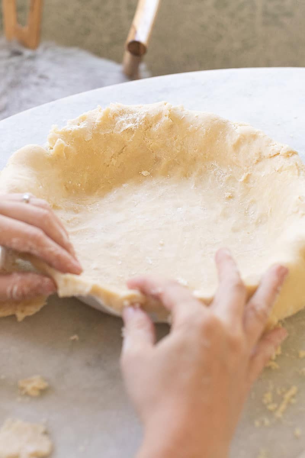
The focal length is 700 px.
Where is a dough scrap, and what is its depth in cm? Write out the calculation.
Location: (32, 385)
Opposite edges: (18, 387), (48, 384)
Span in pixels = √((48 - 18)² + (387 - 384)²) = 30 px
Real span ≈ 2.3 cm
Distance from the camera = focal length × real span / span in pixels = 700 × 2.3 / 30 = 53.7 cm
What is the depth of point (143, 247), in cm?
61.0
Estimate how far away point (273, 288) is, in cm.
52.7
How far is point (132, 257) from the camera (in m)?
0.600
